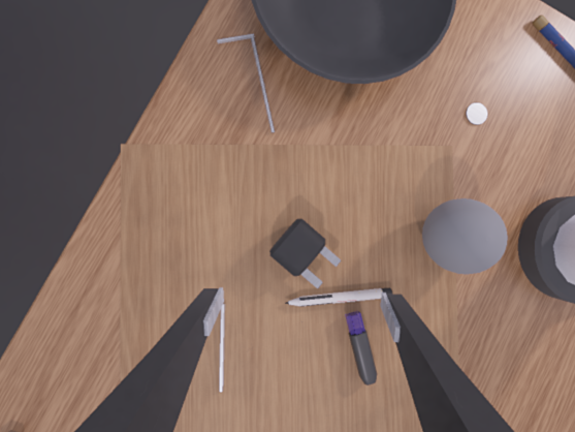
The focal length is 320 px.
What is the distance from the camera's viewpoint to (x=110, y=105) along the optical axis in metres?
0.887

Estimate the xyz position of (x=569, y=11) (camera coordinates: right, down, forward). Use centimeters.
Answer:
(89.8, -65.0, 96.2)

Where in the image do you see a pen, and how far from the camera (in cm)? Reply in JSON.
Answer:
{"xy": [340, 297], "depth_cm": 25.3}

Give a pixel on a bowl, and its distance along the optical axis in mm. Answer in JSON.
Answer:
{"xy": [354, 12], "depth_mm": 258}

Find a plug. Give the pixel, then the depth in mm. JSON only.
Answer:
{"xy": [301, 250], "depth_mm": 233}

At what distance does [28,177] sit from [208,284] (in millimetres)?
905

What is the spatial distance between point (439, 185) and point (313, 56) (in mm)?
150

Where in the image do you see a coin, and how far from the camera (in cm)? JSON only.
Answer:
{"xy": [476, 114], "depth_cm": 26.5}

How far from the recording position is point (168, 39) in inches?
35.27

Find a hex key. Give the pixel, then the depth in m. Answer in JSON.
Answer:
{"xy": [259, 72], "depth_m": 0.255}

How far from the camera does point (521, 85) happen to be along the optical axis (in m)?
0.270

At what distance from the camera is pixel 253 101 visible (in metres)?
0.257

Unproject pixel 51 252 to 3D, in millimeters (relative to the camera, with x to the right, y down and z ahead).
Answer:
(-639, 98, 879)

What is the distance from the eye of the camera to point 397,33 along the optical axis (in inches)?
10.09

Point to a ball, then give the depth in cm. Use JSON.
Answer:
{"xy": [465, 236], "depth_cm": 21.1}

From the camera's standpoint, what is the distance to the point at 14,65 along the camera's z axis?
0.874m

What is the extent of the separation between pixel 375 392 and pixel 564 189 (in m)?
0.240

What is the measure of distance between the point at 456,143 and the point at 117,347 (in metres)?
0.322

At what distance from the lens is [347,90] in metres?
0.261

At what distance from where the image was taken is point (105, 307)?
0.823ft
